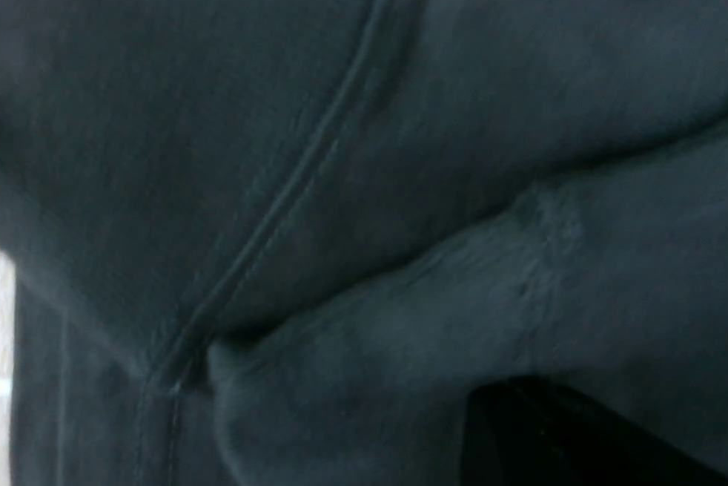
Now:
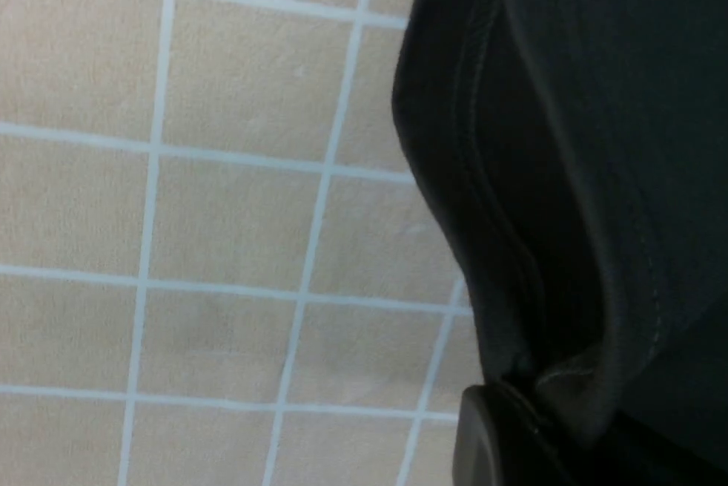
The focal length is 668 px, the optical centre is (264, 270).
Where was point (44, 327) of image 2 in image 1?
out of view
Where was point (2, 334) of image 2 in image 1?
out of view
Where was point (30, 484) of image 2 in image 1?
out of view
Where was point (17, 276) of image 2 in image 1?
out of view
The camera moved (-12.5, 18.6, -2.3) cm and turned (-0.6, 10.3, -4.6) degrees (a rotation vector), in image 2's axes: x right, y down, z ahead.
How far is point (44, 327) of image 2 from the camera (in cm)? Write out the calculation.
Match in image 1: out of view, so can't triangulate
Depth by eye ~ 19.7 cm
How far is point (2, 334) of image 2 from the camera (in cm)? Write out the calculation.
Match in image 1: out of view, so can't triangulate
Depth by eye ~ 19.6 cm
